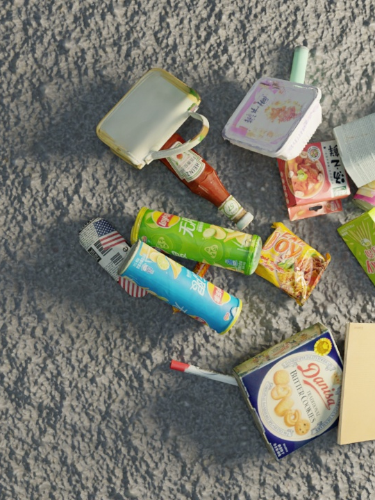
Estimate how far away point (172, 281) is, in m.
1.05
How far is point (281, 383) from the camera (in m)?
1.09
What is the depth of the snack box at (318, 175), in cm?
113.7
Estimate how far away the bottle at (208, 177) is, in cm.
112.2
